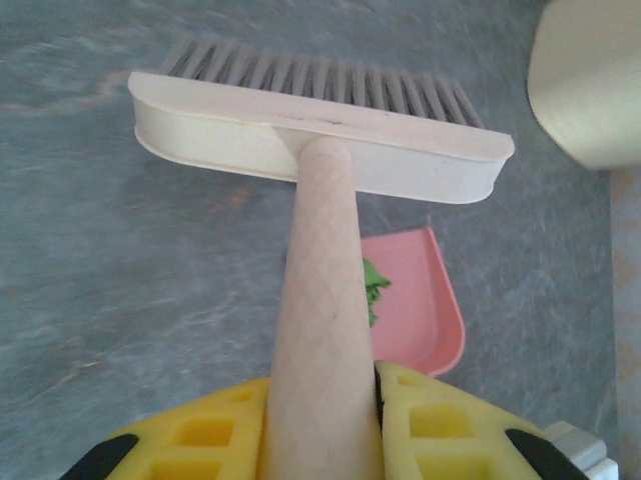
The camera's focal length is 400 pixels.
Query: the depth at the spot at 521,155?
Result: It's 47.3 centimeters away.
Query: Guess how far the spot at 589,384 is from the lens.
Result: 51.8 centimeters or so.
Query: depth from camera for the spot at 624,450
Result: I'd say 60.3 centimeters.
Query: Tell me how far it is between the spot at 521,155 and the spot at 162,100.
Result: Best guess: 45.2 centimeters.
Query: Does the spot at 445,191 sit beyond the 40 centimeters mark from the camera? Answer yes or no.
Result: no
Query: Out of the spot at 54,312 and the spot at 572,400, which one is the farther away?
Result: That would be the spot at 572,400.
